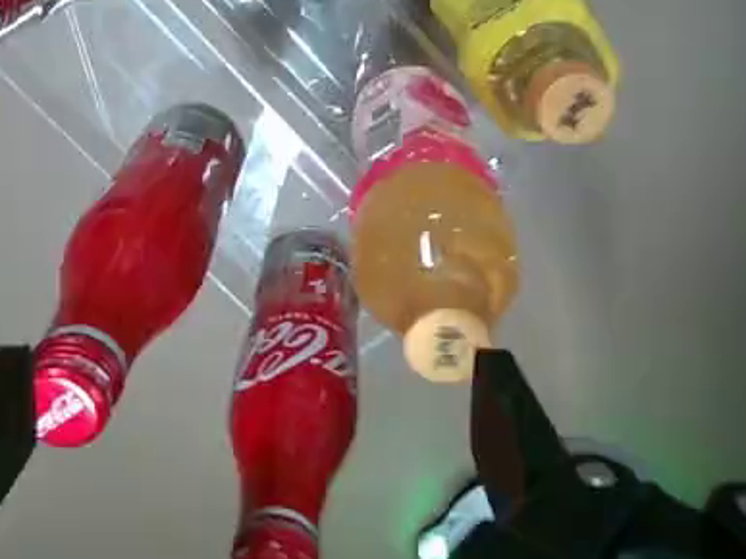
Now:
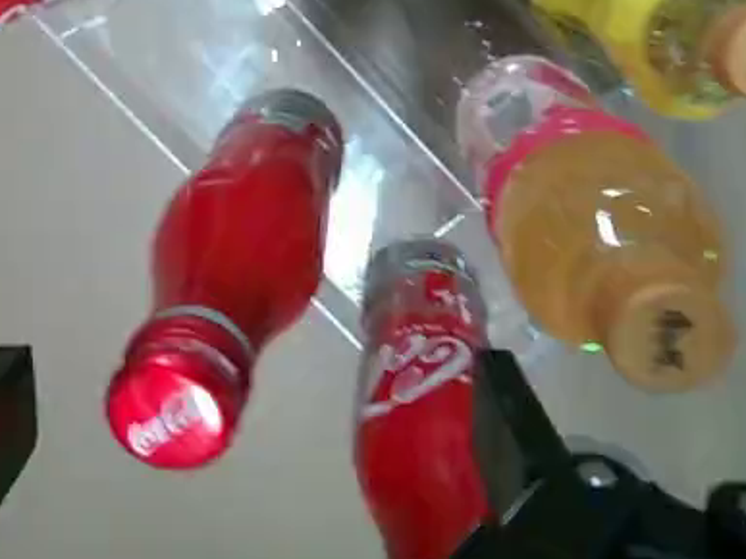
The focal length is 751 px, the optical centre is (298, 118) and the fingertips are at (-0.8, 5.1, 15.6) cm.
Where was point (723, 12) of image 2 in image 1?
[543, 65]
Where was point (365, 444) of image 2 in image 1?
[233, 412]
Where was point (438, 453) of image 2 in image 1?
[287, 427]
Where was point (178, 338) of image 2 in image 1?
[65, 354]
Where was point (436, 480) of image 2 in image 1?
[284, 450]
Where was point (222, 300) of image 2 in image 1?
[106, 318]
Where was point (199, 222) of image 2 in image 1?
[96, 249]
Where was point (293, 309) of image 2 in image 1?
[175, 311]
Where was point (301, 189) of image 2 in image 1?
[190, 208]
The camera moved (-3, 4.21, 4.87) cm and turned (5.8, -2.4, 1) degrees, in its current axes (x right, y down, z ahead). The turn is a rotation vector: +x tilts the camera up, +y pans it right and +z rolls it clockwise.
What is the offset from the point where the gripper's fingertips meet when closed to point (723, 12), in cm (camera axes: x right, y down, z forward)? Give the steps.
Same point in image 1: (543, 65)
Lens distortion: small
Without the rotation = (543, 65) rotated by (-5.8, 2.4, -1) degrees = (577, 136)
Disparity in x = 577 - 723 = -146 px
Pixels from centre = 577 - 298 = 279 px
Depth = (focal length * move right - pixels from centre * move ahead) / disparity = (751 * (-3) - 279 * 4.87) / (-146) = (-2253 - 1358.73) / (-146) = -3611.73 / (-146) = 24.7 cm
Right of the camera ~ 14.2 cm
Down from the camera ~ -3.5 cm
From the fingertips = (right, down, depth) - fingertips = (14.2, -3.5, 24.7) - (-0.8, 5.1, 15.6) = (15.0, -8.6, 9.1) cm
Between the fingers? no
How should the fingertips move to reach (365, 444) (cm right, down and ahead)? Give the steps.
Same point in image 1: (233, 412)
Lens distortion: small
Without the rotation = (233, 412) rotated by (-5.8, 2.4, -1) degrees = (268, 504)
Disparity in x = 268 - 365 = -97 px
Pixels from centre = 268 - 298 = -30 px
Depth = (focal length * move right - pixels from centre * move ahead) / disparity = (751 * (-3) - (-30) * 4.87) / (-97) = (-2253 - (-146.1)) / (-97) = -2106.9 / (-97) = 21.7 cm
Right of the camera = (x - centre x) * depth / focal length = (365 - 298) * 21.7 / 751 = 1.9 cm
Down from the camera = (y - centre y) * depth / focal length = (444 - 118) * 21.7 / 751 = 9.4 cm
From the fingertips = (right, down, depth) - fingertips = (1.9, 9.4, 21.7) - (-0.8, 5.1, 15.6) = (2.7, 4.3, 6.1) cm
Between the fingers? no
